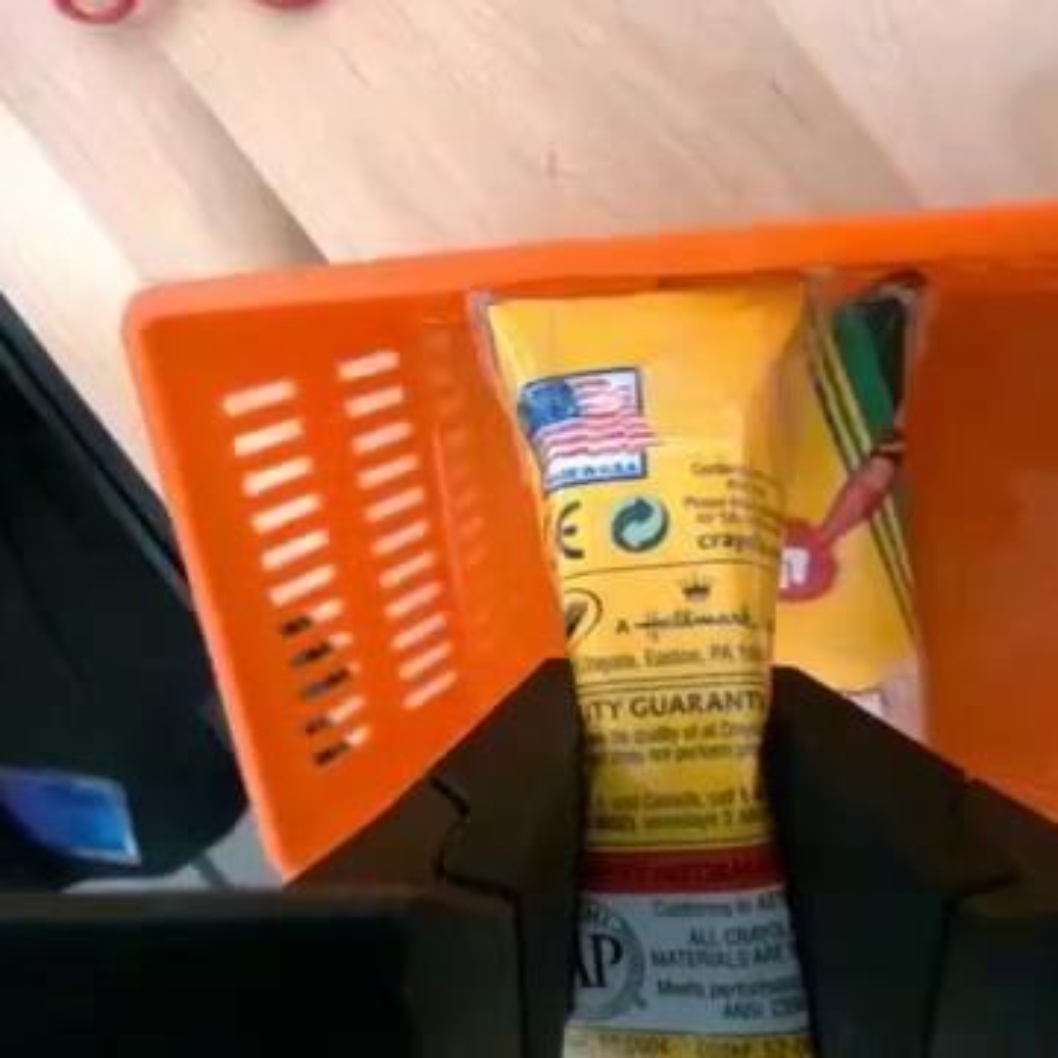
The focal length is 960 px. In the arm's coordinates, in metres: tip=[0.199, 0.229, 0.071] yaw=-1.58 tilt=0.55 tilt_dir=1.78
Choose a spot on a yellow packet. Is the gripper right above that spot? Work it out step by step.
Yellow packet: pixel (668, 633)
Going straight down, the gripper lands at: (838, 487)
Error right in the picture ≈ 0.007 m (measured in the arm's xy plane; from this camera angle, the point appears left of the landing spot)
Error up in the picture ≈ 0.018 m (measured in the arm's xy plane; from this camera angle, the point appears below the landing spot)
Picture right, in the arm's axes = (cos(yaw), sin(yaw)) = (cos(-1.58), sin(-1.58)) = (-0.009, -1.000)
Picture up, in the arm's axes = (-sin(yaw), cos(yaw)) = (1.000, -0.009)
Move = error right * picture right + error up * picture up = 0.007 * (-0.009, -1.000) + 0.018 * (1.000, -0.009) = (0.018, -0.007) m
New position = tip + move = (0.199, 0.229) + (0.018, -0.007) = (0.217, 0.222) m
Distance to move = sqrt(0.018^2 + (-0.007)^2) = 0.019 m
Lined up (within 0.02 m)? 0.019 < 0.02, so yes
